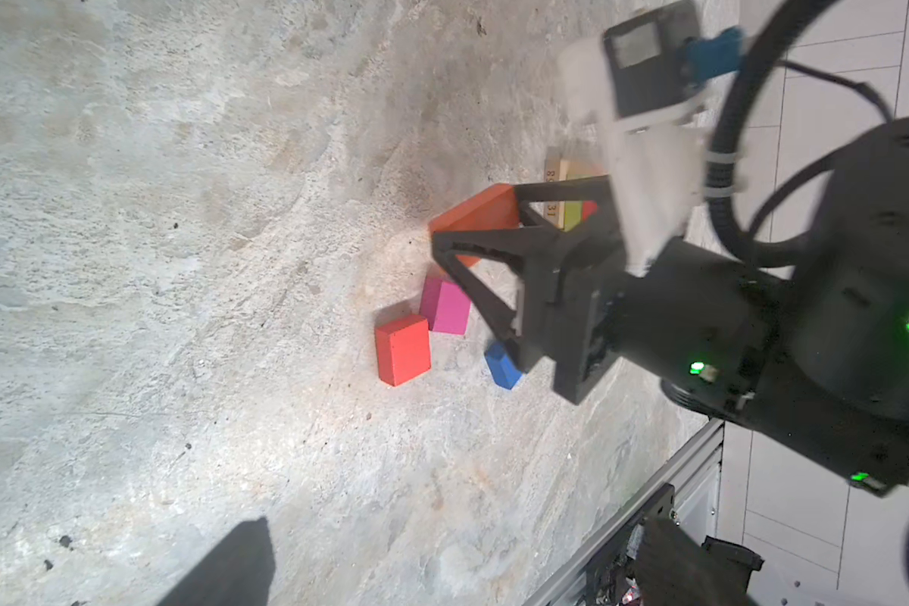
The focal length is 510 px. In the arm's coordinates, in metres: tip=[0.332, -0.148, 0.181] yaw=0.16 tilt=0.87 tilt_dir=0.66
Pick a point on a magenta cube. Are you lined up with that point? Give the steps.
Magenta cube: pixel (444, 301)
Going straight down, the gripper lands at: (153, 357)
Offset right in the picture ≈ 0.154 m
Offset up in the picture ≈ 0.004 m
Picture right, in the arm's axes = (cos(yaw), sin(yaw)) = (cos(0.16), sin(0.16)) = (0.987, 0.159)
Picture up, in the arm's axes = (-sin(yaw), cos(yaw)) = (-0.159, 0.987)
Move = offset right · picture right + offset up · picture up = 0.154 · (0.987, 0.159) + 0.004 · (-0.159, 0.987) = (0.151, 0.028) m
Goal = tip + move = (0.332, -0.148) + (0.151, 0.028) = (0.483, -0.120) m
Distance to move = √(0.151² + 0.028²) = 0.154 m
Lined up (within 0.02 m)? 0.154 ≥ 0.02, so no
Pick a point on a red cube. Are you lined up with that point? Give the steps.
Red cube: pixel (403, 339)
Going straight down, the gripper lands at: (153, 357)
Offset right in the picture ≈ 0.122 m
Offset up in the picture ≈ -0.013 m (as if seen from straight overhead; perspective puts the point's pixel above the landing spot)
Picture right, in the arm's axes = (cos(yaw), sin(yaw)) = (cos(0.16), sin(0.16)) = (0.987, 0.159)
Picture up, in the arm's axes = (-sin(yaw), cos(yaw)) = (-0.159, 0.987)
Move = offset right · picture right + offset up · picture up = 0.122 · (0.987, 0.159) + (-0.013) · (-0.159, 0.987) = (0.122, 0.007) m
Goal = tip + move = (0.332, -0.148) + (0.122, 0.007) = (0.454, -0.141) m
Distance to move = √(0.122² + 0.007²) = 0.122 m
Lined up (within 0.02 m)? 0.122 ≥ 0.02, so no
